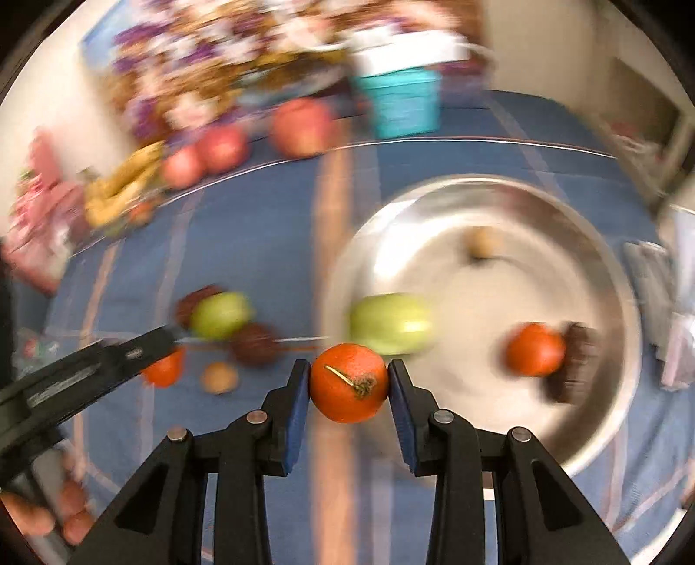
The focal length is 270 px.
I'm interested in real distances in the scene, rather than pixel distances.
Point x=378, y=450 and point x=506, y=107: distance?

45.0cm

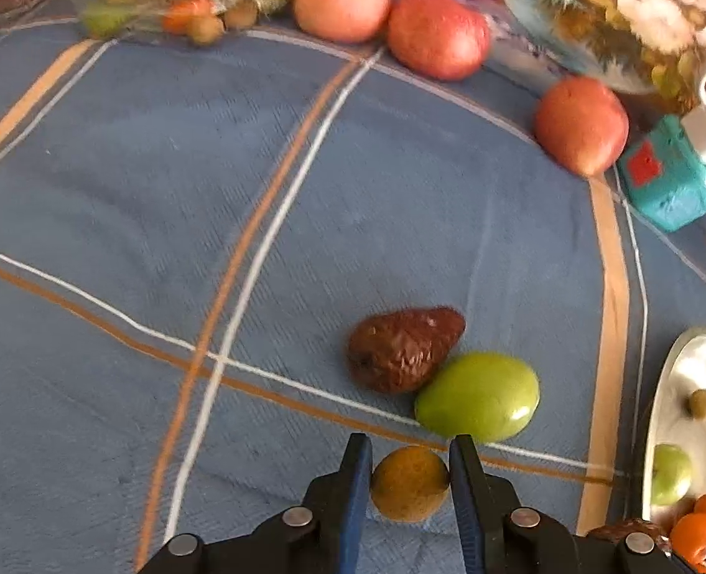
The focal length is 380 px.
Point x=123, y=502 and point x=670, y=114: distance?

47.3cm

